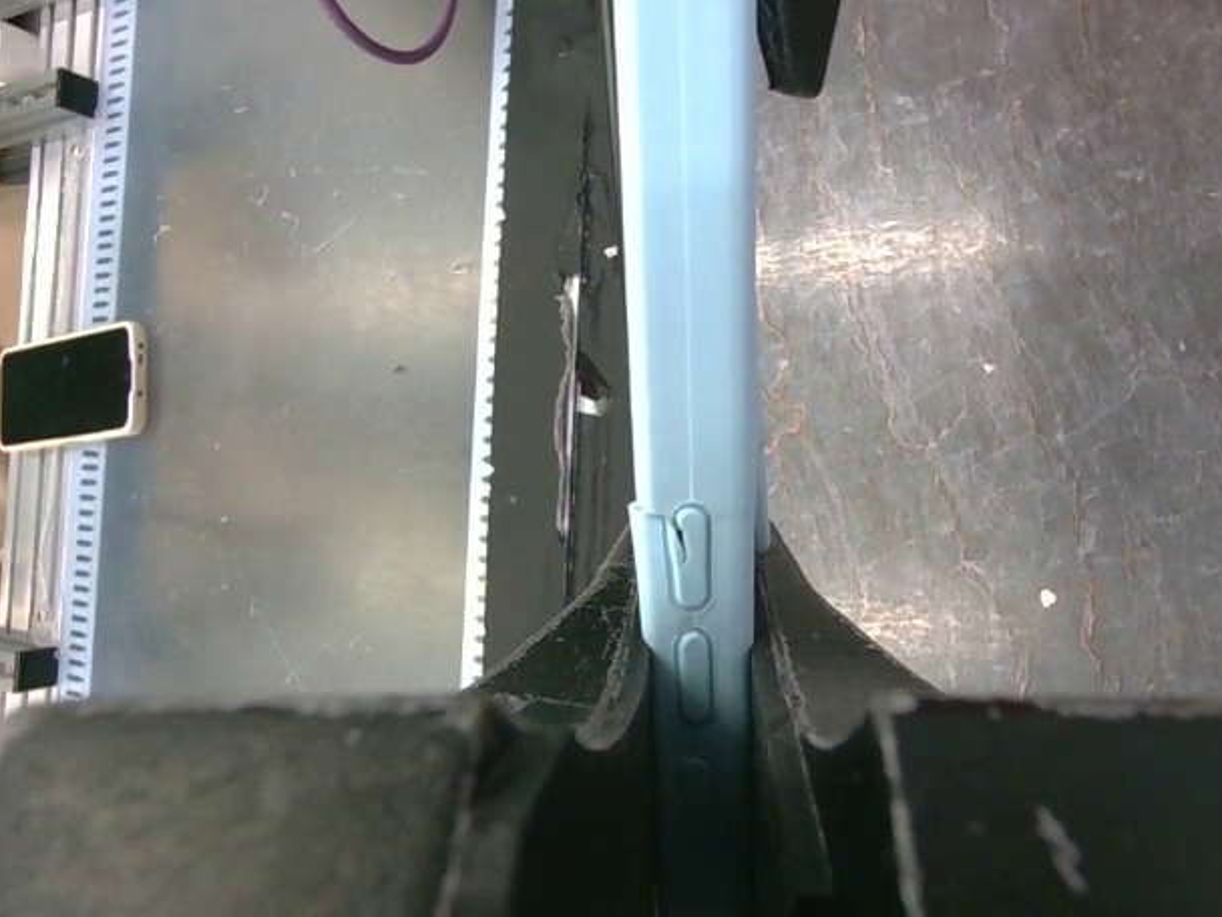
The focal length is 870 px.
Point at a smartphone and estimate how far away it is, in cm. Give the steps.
Location: (71, 403)
Edges: (64, 336), (79, 442)
Apparent span = sqrt((79 - 64)^2 + (442 - 336)^2) = 107 px
True span: about 8.1 cm
Distance = focal length * true span / apparent span = 870 * 8.1 / 107 = 65.9 cm
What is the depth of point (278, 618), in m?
0.538
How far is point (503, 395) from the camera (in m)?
0.473
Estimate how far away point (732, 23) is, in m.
0.070
